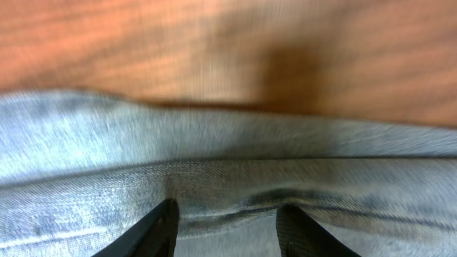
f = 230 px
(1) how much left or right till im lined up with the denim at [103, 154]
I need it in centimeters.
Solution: Something like 5.4 centimeters to the left.
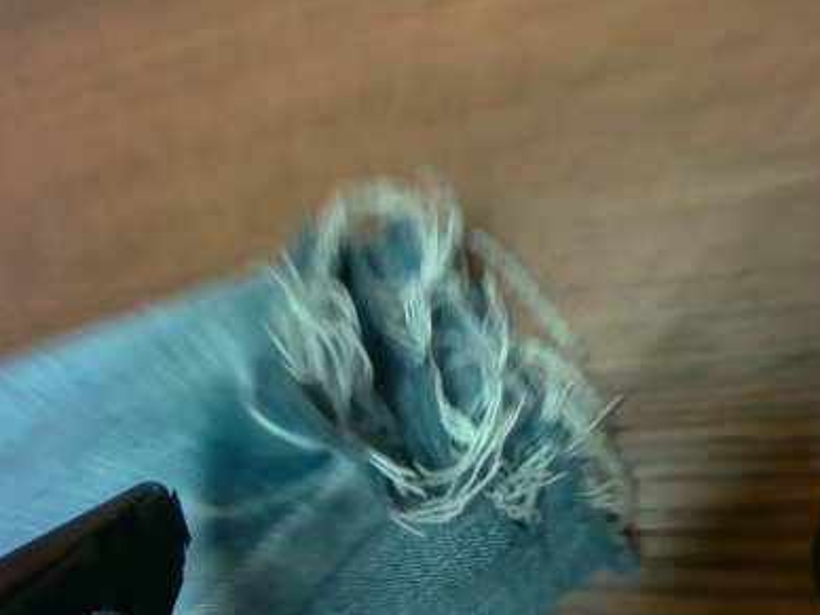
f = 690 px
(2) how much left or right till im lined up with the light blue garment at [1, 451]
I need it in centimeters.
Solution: Something like 11.6 centimeters to the left.
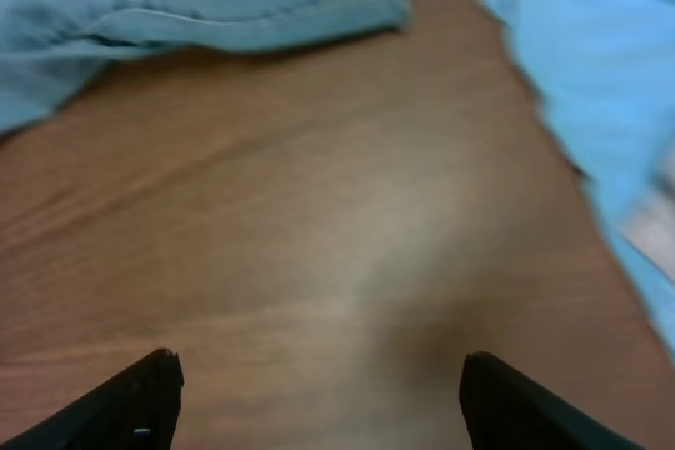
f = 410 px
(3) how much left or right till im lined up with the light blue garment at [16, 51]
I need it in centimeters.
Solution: Something like 22.8 centimeters to the left.
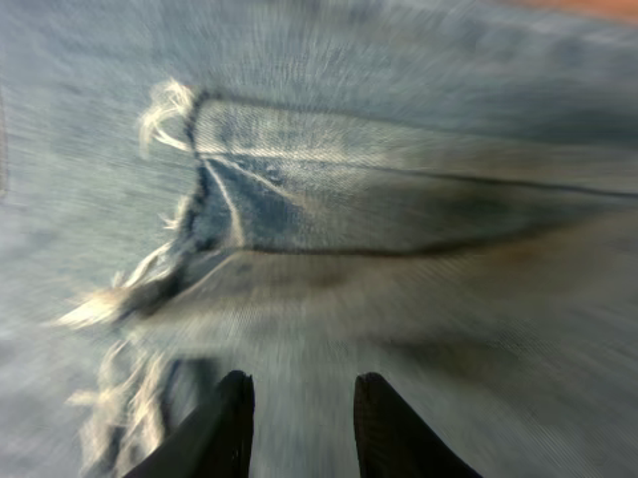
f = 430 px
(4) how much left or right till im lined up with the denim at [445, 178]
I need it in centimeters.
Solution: Something like 4.0 centimeters to the right.
